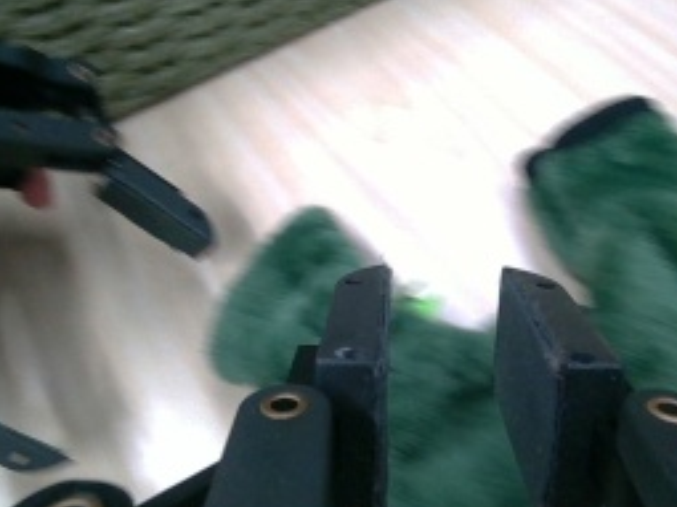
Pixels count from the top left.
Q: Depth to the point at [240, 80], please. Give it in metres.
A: ~0.285 metres
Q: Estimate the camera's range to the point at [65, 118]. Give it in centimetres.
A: ~18.9 centimetres
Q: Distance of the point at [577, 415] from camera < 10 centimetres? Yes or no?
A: yes
